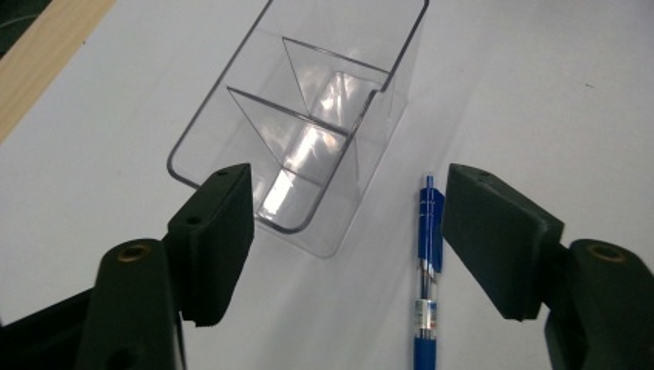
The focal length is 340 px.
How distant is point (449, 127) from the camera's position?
227 mm

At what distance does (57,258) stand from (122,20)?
201 millimetres

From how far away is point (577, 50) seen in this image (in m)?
0.233

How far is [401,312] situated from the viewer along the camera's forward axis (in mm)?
197

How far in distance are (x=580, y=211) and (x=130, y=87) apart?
33.1 centimetres

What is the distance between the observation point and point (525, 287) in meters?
0.075

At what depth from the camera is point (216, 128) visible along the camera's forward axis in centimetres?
15.1

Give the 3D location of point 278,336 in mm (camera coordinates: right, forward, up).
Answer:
(-29, 201, -91)

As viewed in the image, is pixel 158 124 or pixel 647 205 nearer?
pixel 647 205

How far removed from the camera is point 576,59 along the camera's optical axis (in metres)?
0.231

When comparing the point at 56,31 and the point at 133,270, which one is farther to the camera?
the point at 56,31

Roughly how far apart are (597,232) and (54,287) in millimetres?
349

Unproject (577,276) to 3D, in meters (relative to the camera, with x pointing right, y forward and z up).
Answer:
(0.049, 0.065, -0.018)

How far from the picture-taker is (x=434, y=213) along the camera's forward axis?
0.671 ft

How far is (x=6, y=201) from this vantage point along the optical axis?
0.249 metres

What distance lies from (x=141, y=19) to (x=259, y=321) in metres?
0.267

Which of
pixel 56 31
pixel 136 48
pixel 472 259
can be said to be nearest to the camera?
pixel 472 259
